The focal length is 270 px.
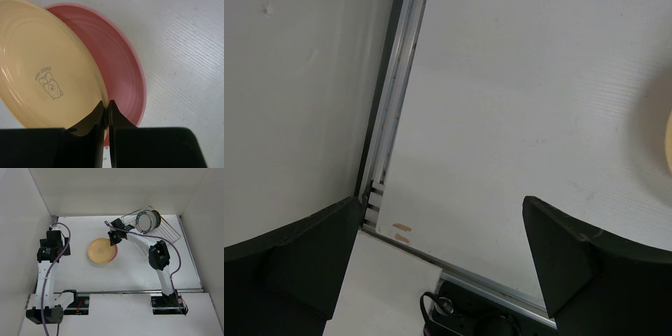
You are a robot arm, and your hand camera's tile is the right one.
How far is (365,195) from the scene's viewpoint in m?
0.475

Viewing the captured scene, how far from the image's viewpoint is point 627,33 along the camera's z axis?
0.310 m

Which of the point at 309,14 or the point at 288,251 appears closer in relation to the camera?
the point at 288,251

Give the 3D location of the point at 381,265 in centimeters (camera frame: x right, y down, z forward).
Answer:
(-11.3, 15.3, 44.7)

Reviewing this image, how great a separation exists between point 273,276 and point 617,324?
0.095m

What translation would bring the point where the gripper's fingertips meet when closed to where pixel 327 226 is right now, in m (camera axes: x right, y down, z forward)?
(-0.045, 0.006, -0.036)

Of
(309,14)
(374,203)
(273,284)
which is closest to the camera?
(273,284)

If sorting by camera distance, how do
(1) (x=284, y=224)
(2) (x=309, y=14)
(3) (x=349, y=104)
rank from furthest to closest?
(3) (x=349, y=104) > (1) (x=284, y=224) > (2) (x=309, y=14)

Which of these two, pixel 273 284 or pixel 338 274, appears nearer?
pixel 273 284

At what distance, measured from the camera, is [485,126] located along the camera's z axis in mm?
372

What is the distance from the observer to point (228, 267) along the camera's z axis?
64 mm

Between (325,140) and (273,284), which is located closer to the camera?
(273,284)

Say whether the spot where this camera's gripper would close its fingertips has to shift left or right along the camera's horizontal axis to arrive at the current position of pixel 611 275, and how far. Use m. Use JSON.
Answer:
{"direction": "right", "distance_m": 0.046}

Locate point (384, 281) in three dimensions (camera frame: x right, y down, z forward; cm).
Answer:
(-10.9, 18.1, 44.9)

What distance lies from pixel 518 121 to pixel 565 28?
0.122 m

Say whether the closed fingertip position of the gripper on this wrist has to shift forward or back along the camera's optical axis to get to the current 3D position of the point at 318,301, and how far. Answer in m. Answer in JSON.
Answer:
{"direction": "back", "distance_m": 0.044}

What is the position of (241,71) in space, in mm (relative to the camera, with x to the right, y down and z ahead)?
(-197, -95, 256)

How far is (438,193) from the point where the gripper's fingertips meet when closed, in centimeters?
25.6

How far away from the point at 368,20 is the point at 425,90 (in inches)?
5.32

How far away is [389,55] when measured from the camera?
44.5 centimetres

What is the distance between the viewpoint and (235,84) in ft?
0.838

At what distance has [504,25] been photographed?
348 millimetres

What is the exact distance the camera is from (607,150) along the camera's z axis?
331 mm

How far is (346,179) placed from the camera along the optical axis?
18.99 inches

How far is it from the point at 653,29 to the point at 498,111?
190 mm

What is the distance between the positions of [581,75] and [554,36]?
60mm

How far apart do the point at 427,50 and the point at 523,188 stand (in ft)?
0.766
